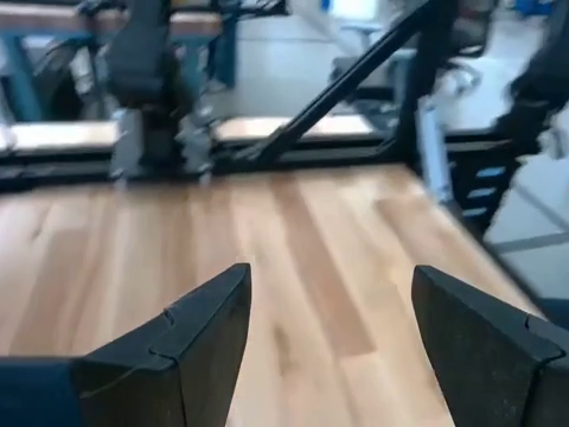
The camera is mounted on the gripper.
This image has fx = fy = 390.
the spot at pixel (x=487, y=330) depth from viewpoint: 3 in
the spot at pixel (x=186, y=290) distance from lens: 15 in
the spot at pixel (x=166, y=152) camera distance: 20 in
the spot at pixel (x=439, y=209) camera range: 20 in
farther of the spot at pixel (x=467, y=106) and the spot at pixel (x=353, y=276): The spot at pixel (x=467, y=106)
